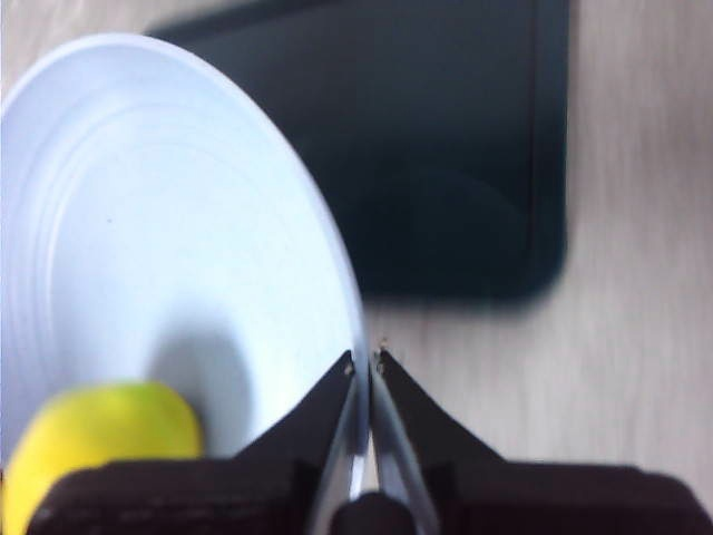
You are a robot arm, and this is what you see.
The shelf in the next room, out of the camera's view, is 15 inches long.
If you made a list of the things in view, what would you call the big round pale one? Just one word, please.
Plate

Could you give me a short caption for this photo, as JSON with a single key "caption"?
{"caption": "A gripper at the rim of a pale plate holding a yellow object, beside a dark tray"}

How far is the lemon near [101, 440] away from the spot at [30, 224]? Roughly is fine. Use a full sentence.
Measured in 3D, the distance from the lemon near [101, 440] to the spot at [30, 224] is 0.10 metres.

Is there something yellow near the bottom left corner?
Yes, there is something yellow there.

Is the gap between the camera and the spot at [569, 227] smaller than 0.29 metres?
Yes.

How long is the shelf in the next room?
15 inches

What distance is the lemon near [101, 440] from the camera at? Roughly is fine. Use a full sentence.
The depth of the lemon near [101, 440] is 0.16 metres.

